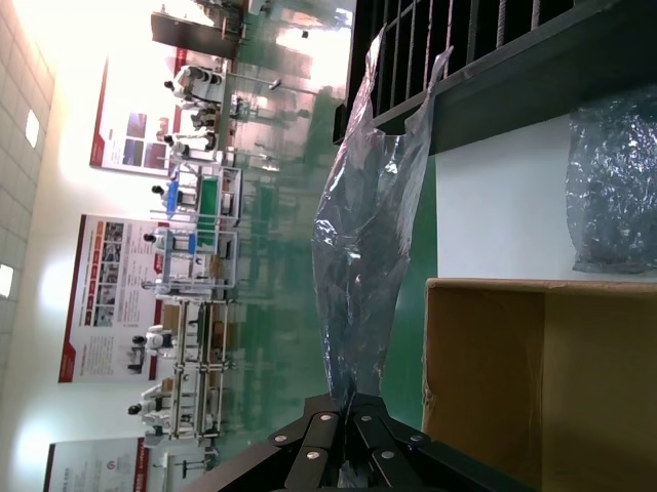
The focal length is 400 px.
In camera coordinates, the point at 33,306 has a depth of 5.532 metres.
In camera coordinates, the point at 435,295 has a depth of 0.364 metres.
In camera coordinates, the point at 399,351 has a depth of 2.009 metres.
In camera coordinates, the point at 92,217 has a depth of 5.912 metres.
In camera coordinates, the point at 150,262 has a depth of 6.101 metres.
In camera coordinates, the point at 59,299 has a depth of 5.629 metres.
